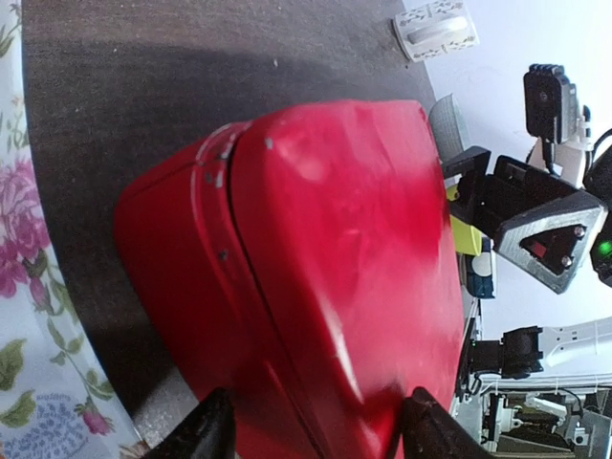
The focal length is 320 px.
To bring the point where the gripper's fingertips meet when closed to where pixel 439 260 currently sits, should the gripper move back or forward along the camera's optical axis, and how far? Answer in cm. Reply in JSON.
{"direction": "forward", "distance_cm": 6.4}

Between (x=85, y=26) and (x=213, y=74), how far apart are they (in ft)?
0.213

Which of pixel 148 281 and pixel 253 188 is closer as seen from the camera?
pixel 253 188

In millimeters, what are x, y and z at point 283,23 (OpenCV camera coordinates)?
(-21, -145, 184)

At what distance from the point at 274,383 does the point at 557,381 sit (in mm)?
893

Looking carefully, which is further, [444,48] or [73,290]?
[444,48]

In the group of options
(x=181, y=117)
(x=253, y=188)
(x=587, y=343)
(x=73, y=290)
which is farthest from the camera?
(x=587, y=343)

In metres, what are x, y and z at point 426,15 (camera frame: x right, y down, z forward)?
(0.164, -0.326, 0.374)

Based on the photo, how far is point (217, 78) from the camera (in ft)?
0.445

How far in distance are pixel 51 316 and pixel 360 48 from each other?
1.084 ft

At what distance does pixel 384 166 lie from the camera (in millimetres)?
104

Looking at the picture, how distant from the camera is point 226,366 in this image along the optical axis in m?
0.082

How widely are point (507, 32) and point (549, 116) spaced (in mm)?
545

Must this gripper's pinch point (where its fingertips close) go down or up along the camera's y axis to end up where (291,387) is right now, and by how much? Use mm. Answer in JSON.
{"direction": "up", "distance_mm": 17}

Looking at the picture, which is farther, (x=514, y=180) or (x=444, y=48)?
(x=444, y=48)

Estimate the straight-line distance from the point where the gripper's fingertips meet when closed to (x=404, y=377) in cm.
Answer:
2.9

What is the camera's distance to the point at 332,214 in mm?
71

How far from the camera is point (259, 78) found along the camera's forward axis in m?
0.160

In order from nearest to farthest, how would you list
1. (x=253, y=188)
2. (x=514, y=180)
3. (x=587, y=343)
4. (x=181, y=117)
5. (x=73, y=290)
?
1. (x=253, y=188)
2. (x=73, y=290)
3. (x=181, y=117)
4. (x=514, y=180)
5. (x=587, y=343)

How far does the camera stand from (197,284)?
7.4 cm

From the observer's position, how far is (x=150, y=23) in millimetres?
105

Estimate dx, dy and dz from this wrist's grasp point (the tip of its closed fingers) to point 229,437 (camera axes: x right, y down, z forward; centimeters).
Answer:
(-2.6, 0.6, -1.2)

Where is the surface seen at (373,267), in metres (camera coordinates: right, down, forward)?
(0.016, 0.008, 0.084)

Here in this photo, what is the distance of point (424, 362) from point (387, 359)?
4.0 cm

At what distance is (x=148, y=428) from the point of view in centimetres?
9.1

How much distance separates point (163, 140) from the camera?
112mm

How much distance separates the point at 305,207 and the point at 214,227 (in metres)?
0.019
